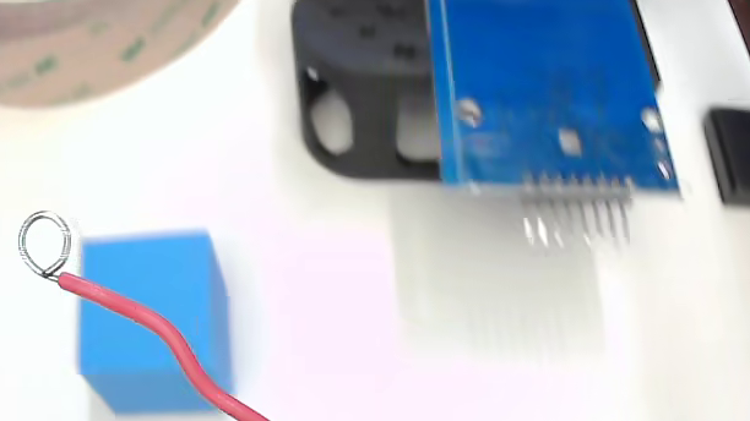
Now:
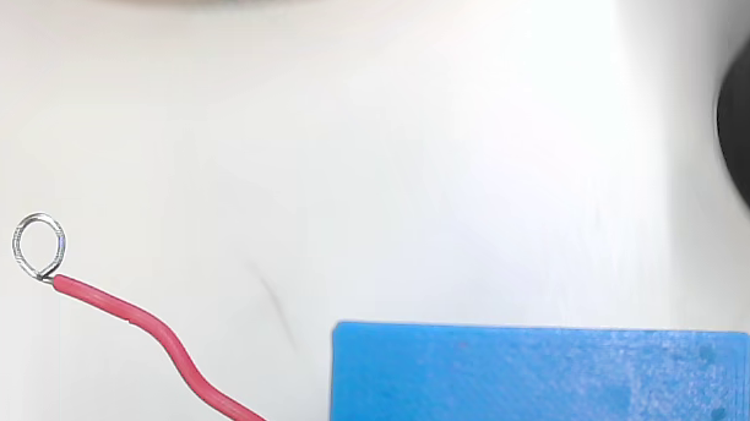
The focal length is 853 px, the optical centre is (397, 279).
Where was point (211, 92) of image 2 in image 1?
[61, 146]
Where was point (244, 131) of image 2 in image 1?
[74, 161]
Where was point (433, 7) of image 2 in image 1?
[159, 100]
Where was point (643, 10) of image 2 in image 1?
[262, 86]
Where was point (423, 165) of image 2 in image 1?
[148, 167]
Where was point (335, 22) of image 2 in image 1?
[116, 112]
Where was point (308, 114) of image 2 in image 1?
[101, 151]
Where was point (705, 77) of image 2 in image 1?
[291, 112]
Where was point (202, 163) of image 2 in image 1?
[56, 175]
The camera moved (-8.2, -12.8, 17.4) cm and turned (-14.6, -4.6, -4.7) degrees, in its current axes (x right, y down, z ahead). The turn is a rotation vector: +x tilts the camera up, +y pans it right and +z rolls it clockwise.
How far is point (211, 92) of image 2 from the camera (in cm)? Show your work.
Same point in image 1: (61, 146)
Lens distortion: too large to triangulate
Depth ≈ 18.1 cm
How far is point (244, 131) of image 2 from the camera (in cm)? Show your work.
Same point in image 1: (74, 161)
Lens distortion: too large to triangulate
Depth ≈ 17.9 cm
